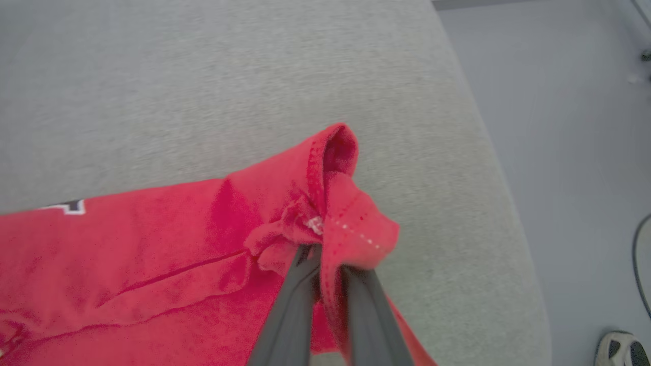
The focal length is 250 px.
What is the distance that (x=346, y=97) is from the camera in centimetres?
22.4

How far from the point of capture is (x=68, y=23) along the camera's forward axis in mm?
249

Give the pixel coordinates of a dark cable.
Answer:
(634, 254)

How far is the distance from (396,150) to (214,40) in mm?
199

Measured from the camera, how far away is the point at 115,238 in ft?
0.533

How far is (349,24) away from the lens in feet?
0.842

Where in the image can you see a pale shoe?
(623, 348)

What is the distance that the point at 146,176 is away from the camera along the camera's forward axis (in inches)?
7.54

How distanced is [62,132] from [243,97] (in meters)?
0.154

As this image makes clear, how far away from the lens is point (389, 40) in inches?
9.96

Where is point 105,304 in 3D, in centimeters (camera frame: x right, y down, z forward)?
(-14.3, 8.1, 15.8)

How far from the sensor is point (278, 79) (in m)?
0.225

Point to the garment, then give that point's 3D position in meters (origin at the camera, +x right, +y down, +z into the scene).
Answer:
(152, 254), at (-0.113, 0.048, 0.163)

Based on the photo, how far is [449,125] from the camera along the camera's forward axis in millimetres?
200

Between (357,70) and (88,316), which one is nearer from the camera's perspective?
(88,316)

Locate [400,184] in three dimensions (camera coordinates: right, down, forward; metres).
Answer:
(0.058, 0.003, 0.192)

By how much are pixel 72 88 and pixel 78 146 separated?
0.063 metres

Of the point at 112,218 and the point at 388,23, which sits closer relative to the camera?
the point at 112,218

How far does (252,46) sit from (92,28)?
0.565ft
